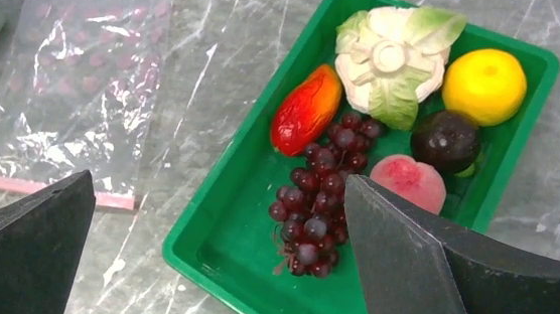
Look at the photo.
In the gripper's forward direction, the gap from the tips to the dark round fruit @ (x=445, y=141) measures 17.7 cm.
From the lens, the leafy vegetable is about 42.9 cm away.
The Euclidean distance from the gripper fingertips to the orange fruit @ (x=485, y=85) is 37.3 cm.
The pink peach sits 39.2 cm from the camera.
The dark round fruit @ (x=445, y=141) is positioned to the gripper's right.
The forward distance from the fingertips along the gripper's pointing direction to the grapes is 13.0 cm.
Aligning the TCP with the pink peach requires a shift to the right.
